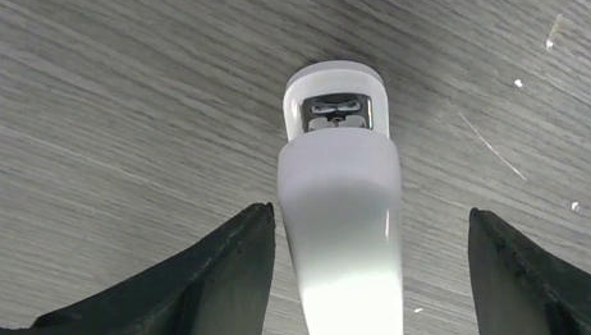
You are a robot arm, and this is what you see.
Which is the more distant of point (26,265) and point (500,143)?
point (26,265)
Which is the more distant of point (433,91) and point (192,189)?
point (192,189)
Which is the more distant of point (398,38) and point (196,287)?
point (398,38)
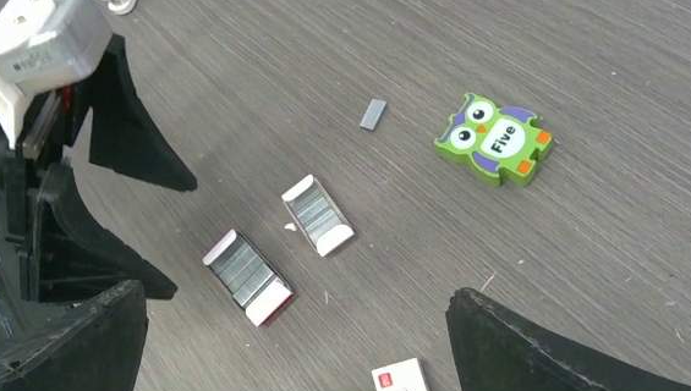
Which is the more distant of point (103,304) and point (574,222)?
point (574,222)
Which is the more distant of point (561,342) and point (27,47)?
point (27,47)
Which is the more distant of point (399,235) and point (132,227)?
point (132,227)
